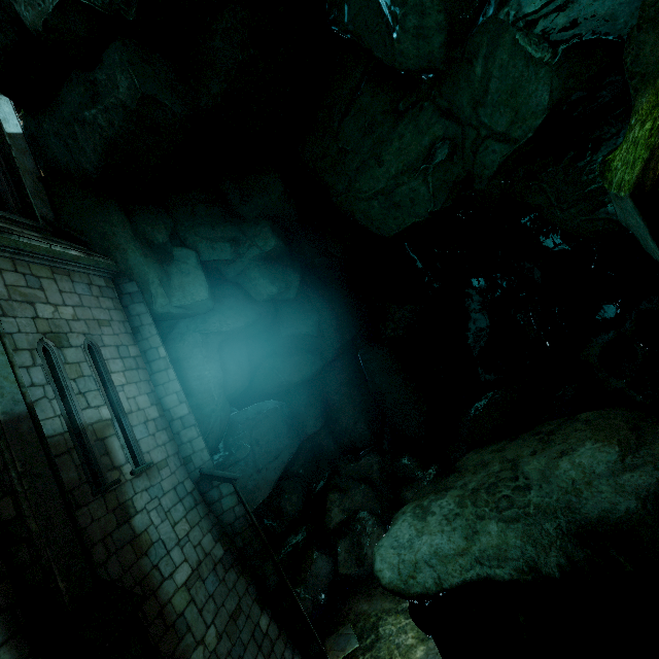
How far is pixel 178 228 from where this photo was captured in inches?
382

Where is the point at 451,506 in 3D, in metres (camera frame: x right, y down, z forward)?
(2.46, 3.57, 6.66)

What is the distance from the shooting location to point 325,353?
1574cm

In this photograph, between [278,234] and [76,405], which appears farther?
[278,234]

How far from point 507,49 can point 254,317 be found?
9.99 m

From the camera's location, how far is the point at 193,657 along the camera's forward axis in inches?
235

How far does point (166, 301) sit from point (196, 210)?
298 centimetres

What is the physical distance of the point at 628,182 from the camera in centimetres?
328

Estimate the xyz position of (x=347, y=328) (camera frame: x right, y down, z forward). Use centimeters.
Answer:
(88, -3, 1614)

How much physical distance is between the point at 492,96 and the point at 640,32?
2053 millimetres

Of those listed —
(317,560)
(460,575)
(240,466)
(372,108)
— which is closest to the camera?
(460,575)

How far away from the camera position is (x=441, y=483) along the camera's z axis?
8.00 metres

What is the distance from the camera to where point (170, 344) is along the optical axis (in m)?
9.91

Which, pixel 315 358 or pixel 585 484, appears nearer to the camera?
pixel 585 484

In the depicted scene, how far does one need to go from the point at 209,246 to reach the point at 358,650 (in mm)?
13968

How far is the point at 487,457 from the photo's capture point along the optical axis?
7.69 metres

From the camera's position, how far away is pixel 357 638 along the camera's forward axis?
11.4 meters

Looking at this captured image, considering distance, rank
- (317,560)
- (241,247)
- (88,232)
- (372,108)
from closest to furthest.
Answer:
(372,108) → (88,232) → (241,247) → (317,560)

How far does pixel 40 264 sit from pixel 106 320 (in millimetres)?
1717

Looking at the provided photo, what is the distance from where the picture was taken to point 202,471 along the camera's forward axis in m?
8.34

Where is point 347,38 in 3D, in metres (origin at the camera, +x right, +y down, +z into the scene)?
(0.39, -6.25, 7.08)

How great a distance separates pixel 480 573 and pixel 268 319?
35.6 ft

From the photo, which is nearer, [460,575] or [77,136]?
[460,575]
